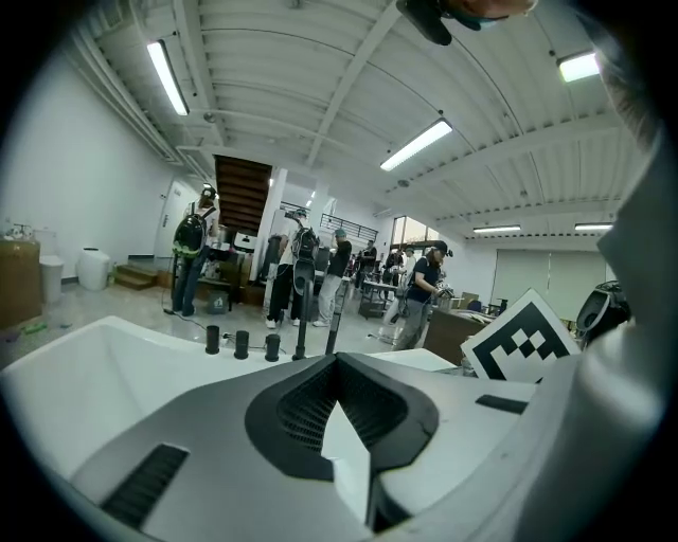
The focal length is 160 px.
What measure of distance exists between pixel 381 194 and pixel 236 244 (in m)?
3.351

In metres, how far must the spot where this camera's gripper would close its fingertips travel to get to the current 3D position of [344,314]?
3.232

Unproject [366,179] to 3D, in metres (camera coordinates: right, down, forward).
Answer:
(0.559, -1.839, 3.035)

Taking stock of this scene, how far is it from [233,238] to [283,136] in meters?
2.394

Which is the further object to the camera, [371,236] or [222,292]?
[371,236]

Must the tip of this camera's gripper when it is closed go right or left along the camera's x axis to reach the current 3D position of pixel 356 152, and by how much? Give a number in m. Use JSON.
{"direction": "right", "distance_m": 0.262}

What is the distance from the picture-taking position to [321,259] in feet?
10.550

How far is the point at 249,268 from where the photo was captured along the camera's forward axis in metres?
2.664

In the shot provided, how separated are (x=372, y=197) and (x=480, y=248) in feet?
13.193

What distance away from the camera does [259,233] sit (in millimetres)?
2731

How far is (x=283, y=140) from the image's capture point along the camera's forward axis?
2159 mm

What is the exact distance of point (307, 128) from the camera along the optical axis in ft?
6.170

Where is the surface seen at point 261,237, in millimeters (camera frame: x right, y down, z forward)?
(-1439, -572, 2778)

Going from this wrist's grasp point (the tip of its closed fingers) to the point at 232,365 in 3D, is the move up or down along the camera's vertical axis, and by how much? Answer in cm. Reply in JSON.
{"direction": "down", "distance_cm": 23.1}

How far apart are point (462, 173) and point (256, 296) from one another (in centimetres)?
379.9

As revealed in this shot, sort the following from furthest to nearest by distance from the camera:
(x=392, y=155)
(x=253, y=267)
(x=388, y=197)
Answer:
(x=388, y=197)
(x=253, y=267)
(x=392, y=155)

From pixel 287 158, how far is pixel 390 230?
379.1 cm

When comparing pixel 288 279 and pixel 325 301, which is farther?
pixel 325 301

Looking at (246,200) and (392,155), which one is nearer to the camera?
(392,155)

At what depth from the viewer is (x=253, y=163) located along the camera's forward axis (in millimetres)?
2676

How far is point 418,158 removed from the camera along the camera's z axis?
2.047 meters

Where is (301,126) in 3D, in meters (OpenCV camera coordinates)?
(-0.541, -2.059, 1.839)

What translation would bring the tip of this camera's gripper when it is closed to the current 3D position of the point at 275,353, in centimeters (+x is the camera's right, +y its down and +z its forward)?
(-20.5, 21.2, 34.0)

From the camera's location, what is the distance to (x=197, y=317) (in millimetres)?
1538

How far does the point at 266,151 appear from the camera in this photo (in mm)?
2312

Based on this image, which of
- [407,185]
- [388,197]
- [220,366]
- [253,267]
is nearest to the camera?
[220,366]

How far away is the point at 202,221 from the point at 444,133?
2672 mm
